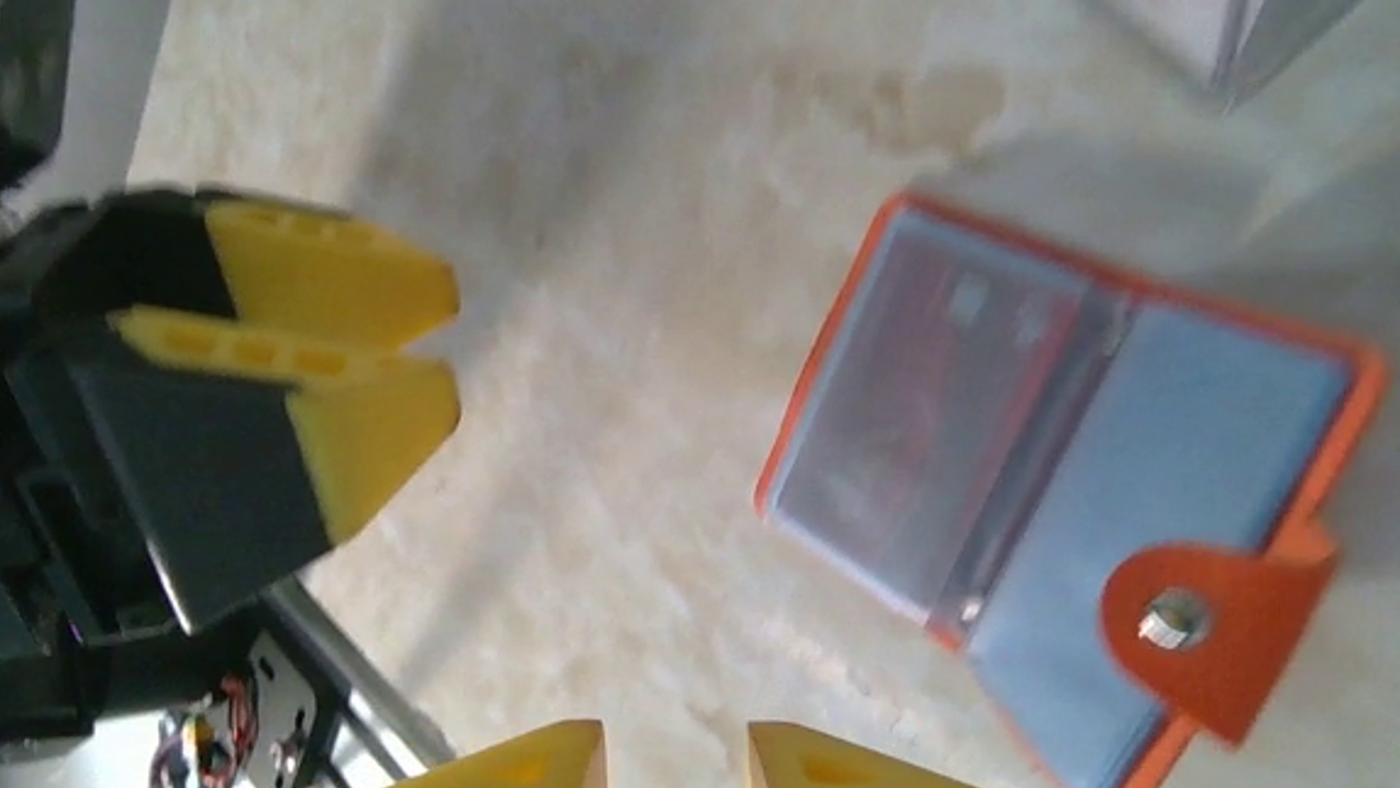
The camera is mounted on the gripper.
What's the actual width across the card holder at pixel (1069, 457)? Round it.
4 inches
